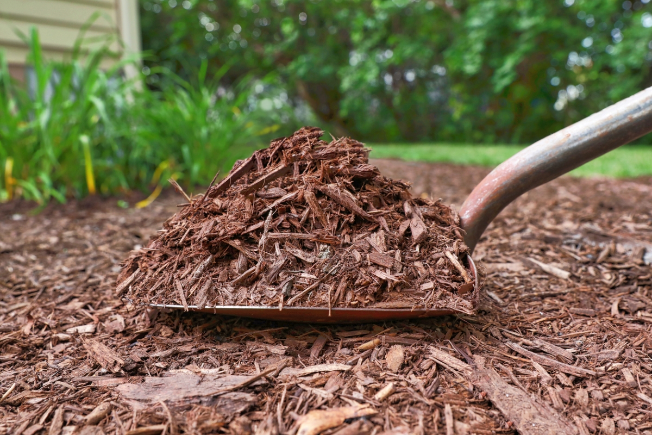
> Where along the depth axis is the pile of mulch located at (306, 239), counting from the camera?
approximately 18.9 inches
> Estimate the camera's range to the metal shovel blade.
approximately 17.5 inches
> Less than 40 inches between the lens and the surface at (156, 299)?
yes
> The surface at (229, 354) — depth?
approximately 18.1 inches
